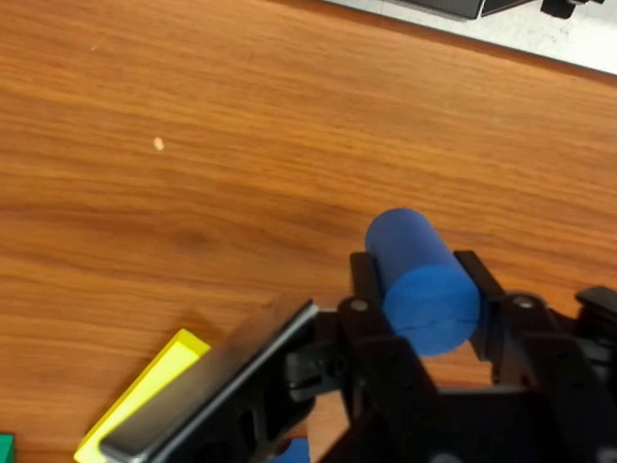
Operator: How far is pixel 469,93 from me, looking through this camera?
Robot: about 0.231 metres
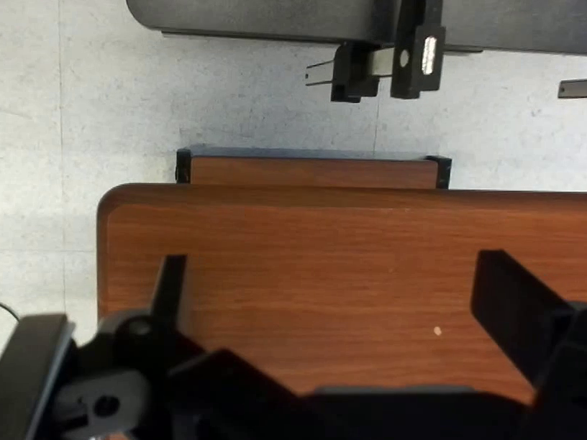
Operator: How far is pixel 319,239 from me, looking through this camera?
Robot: about 0.293 metres
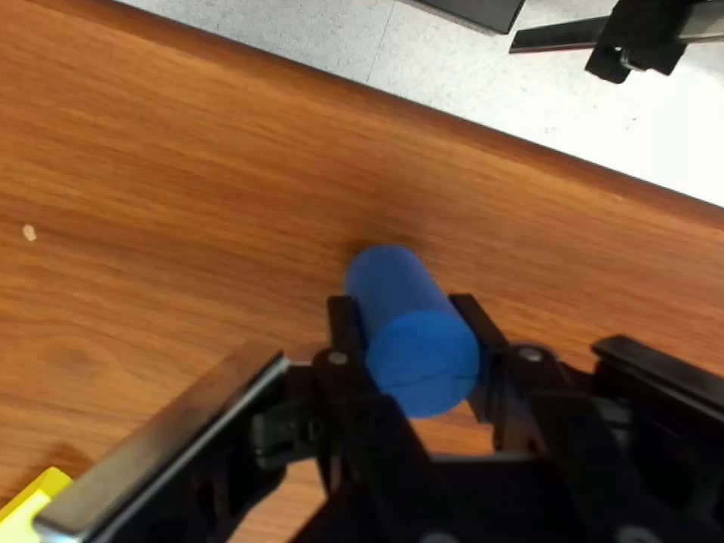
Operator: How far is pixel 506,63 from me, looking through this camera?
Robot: about 0.889 metres
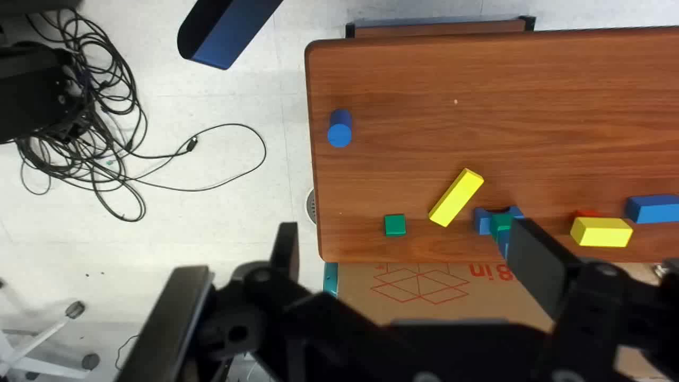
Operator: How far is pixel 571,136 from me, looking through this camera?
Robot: about 0.520 metres
